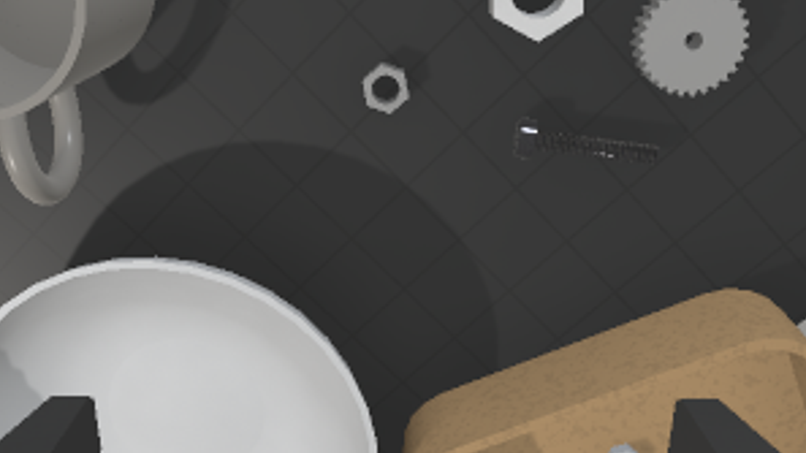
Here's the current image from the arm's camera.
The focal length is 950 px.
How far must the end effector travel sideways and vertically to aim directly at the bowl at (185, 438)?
9.0 centimetres left; 16.9 centimetres down.
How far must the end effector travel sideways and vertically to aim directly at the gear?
11.7 centimetres right; 0.7 centimetres up.
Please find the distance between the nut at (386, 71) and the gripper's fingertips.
26.6 centimetres.
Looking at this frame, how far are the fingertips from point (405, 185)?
27.9 centimetres.
